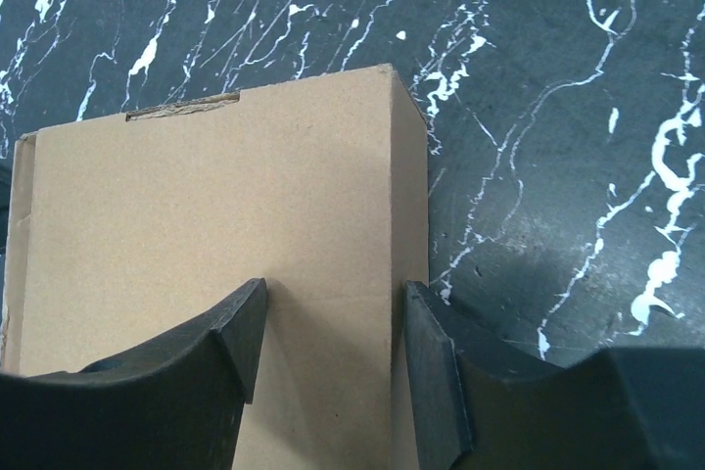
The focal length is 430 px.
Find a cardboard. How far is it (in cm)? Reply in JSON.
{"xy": [186, 198], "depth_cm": 16.6}
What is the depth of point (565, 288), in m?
0.17
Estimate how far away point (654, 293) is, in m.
0.16
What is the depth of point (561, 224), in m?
0.17
